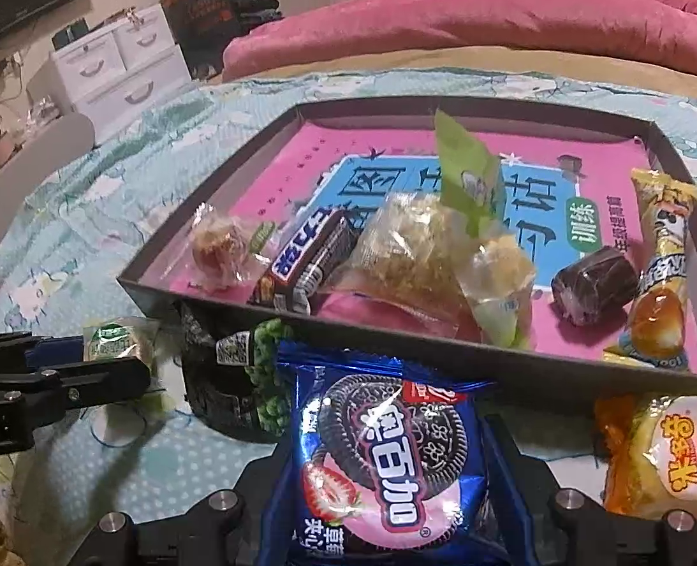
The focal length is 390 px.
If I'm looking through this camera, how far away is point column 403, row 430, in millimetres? 94 mm
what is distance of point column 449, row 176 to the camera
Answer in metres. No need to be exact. 0.13 m
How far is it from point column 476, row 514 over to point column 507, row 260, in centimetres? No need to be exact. 9 cm
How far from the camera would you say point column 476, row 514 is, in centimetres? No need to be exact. 8 cm
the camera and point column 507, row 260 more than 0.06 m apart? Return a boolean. true
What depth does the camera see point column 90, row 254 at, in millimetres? 315 mm
